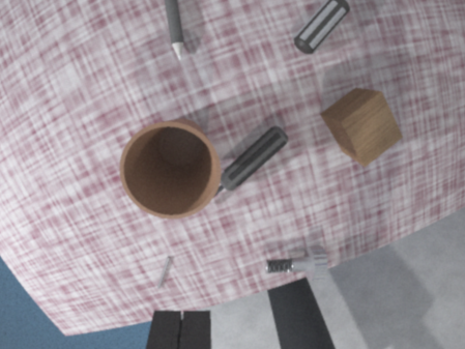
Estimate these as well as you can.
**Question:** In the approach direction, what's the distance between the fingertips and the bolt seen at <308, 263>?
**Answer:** In the gripper's forward direction, the gap from the tips to the bolt seen at <308, 263> measures 17.4 cm.

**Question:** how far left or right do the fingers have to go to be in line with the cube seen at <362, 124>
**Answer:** The lateral shift required before the jaws line up with the cube seen at <362, 124> is 13.3 cm to the right.

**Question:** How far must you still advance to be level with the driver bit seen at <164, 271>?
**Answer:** Projected onto the approach axis, the distance from the fingertips to the driver bit seen at <164, 271> comes to 19.7 cm.

